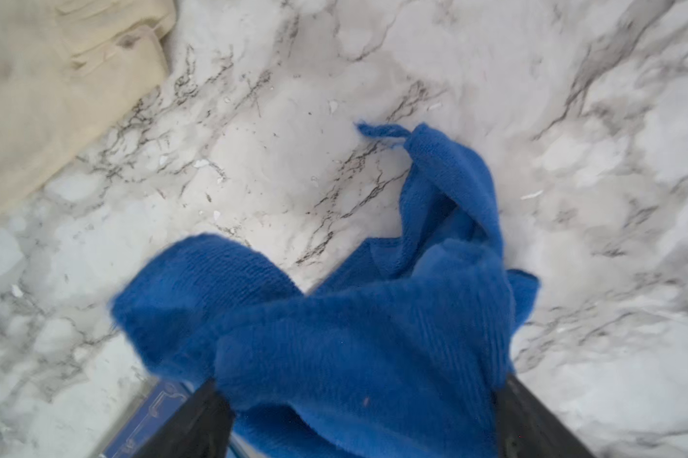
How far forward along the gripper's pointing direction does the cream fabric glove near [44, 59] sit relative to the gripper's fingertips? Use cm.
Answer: 16.9 centimetres.
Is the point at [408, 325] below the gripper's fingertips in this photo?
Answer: No.
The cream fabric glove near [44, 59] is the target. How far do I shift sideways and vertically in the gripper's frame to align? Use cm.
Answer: Left by 20.5 centimetres, then up by 7.4 centimetres.
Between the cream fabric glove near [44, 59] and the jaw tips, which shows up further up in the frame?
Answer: The cream fabric glove near [44, 59].
